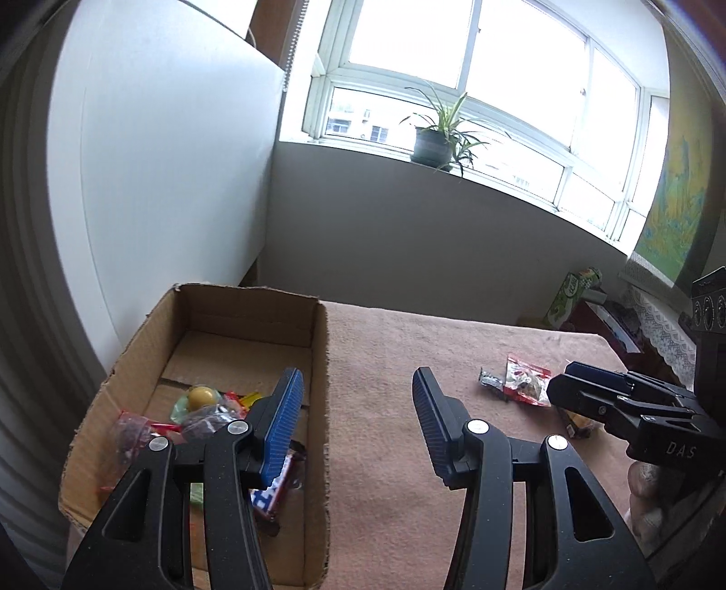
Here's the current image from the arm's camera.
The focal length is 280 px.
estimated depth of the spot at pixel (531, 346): 39.6 centimetres.
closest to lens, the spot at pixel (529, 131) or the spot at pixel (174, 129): The spot at pixel (174, 129).
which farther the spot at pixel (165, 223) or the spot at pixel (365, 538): The spot at pixel (165, 223).
